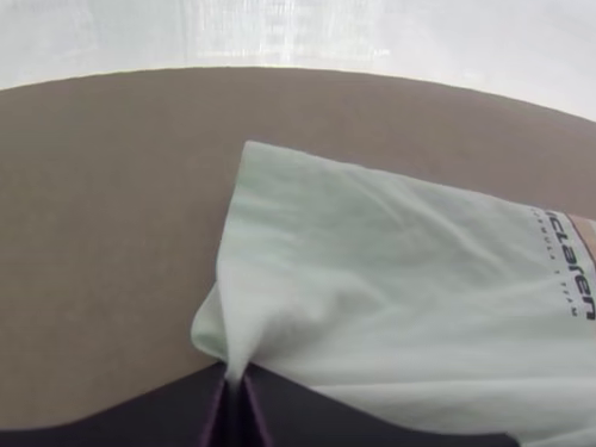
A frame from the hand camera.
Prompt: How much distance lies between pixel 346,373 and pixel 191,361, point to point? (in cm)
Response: About 6.0 cm, straight-line.

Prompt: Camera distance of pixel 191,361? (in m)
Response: It's about 0.147 m away.

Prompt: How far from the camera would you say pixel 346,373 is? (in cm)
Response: 12.7 cm or so.

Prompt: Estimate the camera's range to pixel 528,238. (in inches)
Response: Somewhere near 7.1 in.

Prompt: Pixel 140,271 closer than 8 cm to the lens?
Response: No.

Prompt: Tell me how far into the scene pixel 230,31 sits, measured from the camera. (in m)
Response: Around 0.292 m.

